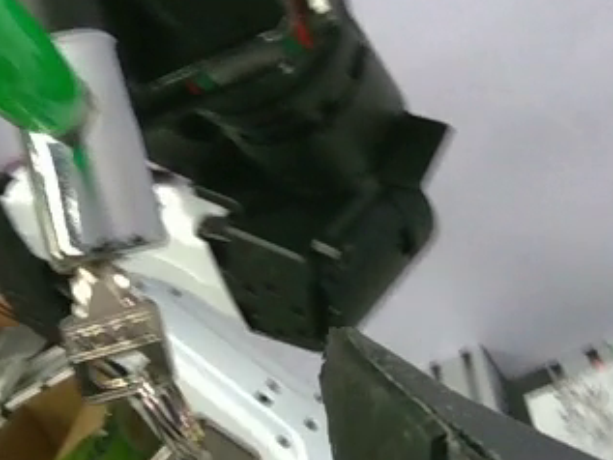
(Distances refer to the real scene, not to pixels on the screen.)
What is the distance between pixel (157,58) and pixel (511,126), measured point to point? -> About 55.5 centimetres.
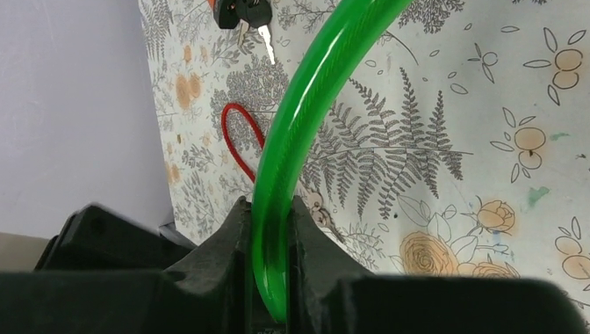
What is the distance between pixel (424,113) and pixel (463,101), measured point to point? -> About 2.4 centimetres.
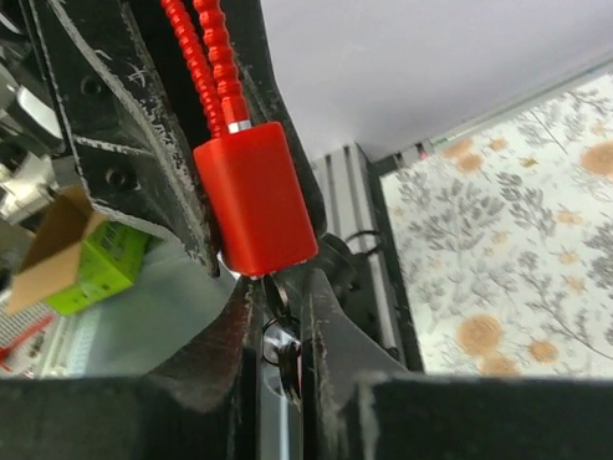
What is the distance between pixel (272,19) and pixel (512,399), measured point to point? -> About 65.8 centimetres.
